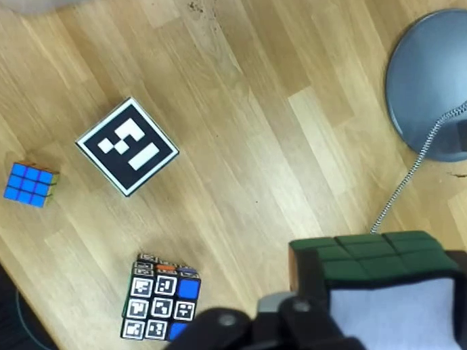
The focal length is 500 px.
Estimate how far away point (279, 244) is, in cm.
48.0
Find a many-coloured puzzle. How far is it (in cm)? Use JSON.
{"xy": [163, 281], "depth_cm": 40.2}
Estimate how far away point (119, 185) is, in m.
0.382
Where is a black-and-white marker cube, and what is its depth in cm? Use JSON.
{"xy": [127, 146], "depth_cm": 37.9}
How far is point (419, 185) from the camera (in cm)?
50.9
